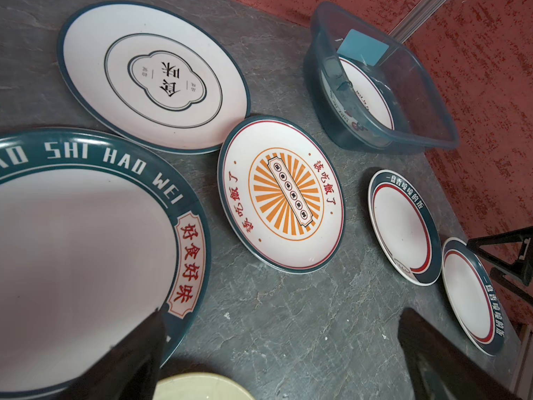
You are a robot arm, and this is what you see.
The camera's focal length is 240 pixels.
Hit the lettered plate at (148, 72) from its left side, as seen in the image: would it move toward the picture's middle? yes
Where should a highlight box go to cover the lettered plate at (148, 72), left or right? left
